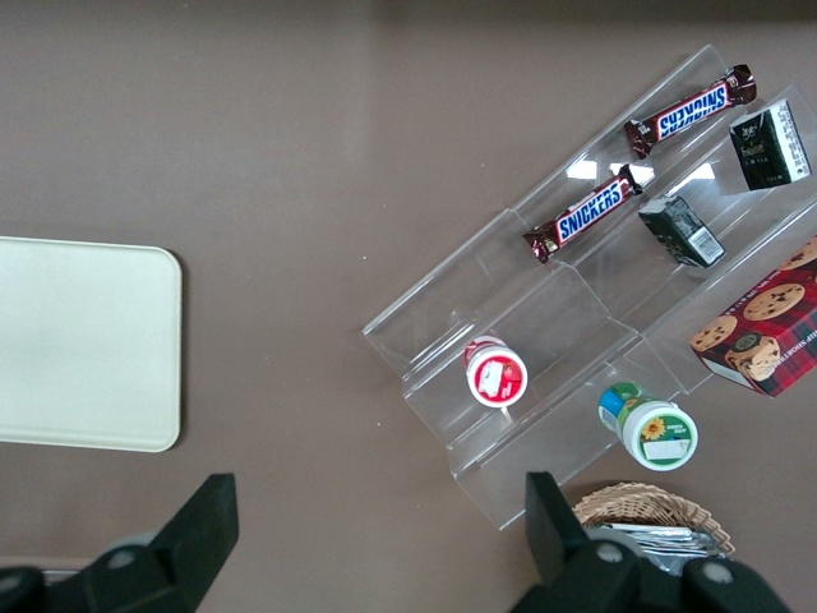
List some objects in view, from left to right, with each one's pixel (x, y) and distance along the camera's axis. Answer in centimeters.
1. red and white jar: [495, 376], 40.9 cm
2. chocolate candy bar: [547, 239], 52.3 cm
3. clear plastic organizer tray: [612, 307], 59.8 cm
4. round wicker basket: [641, 503], 59.4 cm
5. white jar with sunflower: [660, 436], 37.1 cm
6. chocolate candy bar: [670, 220], 48.4 cm

